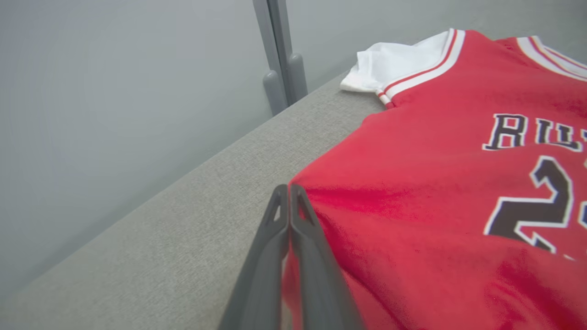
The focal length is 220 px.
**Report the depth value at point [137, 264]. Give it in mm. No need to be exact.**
190

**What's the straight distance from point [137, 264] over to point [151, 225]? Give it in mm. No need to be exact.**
35

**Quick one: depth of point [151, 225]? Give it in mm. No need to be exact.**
209

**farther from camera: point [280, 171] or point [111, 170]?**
point [111, 170]

